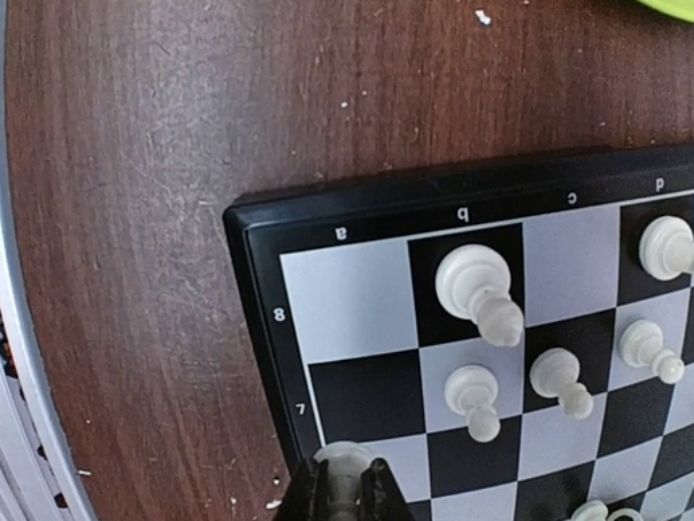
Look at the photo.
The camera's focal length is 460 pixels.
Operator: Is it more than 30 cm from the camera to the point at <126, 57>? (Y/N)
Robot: N
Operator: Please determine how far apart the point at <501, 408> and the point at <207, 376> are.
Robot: Approx. 9.6 cm
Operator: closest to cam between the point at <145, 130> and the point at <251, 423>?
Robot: The point at <145, 130>
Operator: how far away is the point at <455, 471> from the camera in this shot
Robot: Approx. 14.0 cm
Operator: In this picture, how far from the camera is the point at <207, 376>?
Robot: Approx. 14.6 cm
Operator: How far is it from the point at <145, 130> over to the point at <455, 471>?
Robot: Approx. 14.7 cm
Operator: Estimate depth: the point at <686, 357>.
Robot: Approx. 13.0 cm
